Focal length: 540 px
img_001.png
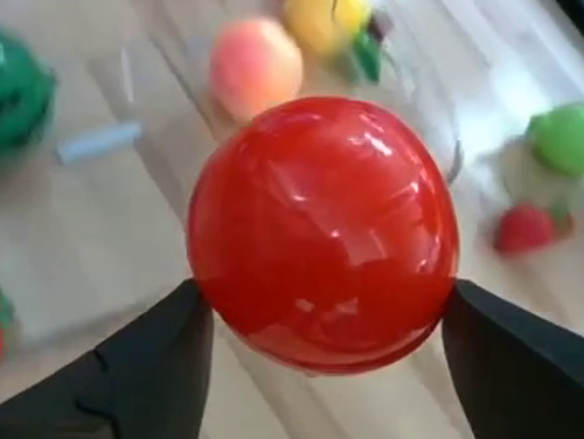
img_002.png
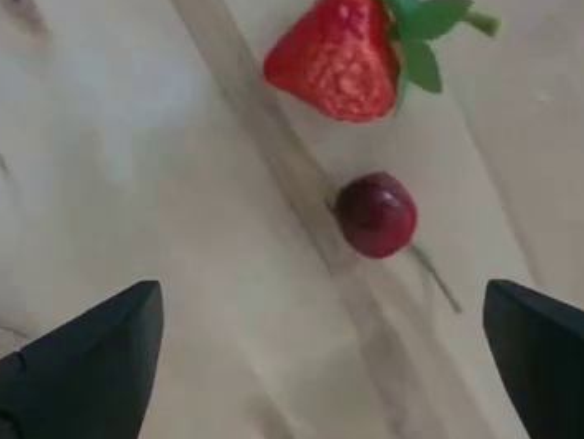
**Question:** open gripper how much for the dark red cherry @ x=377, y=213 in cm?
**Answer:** 2 centimeters

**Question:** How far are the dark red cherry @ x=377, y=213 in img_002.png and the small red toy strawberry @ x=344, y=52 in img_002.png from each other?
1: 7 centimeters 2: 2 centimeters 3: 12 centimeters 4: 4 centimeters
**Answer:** 4

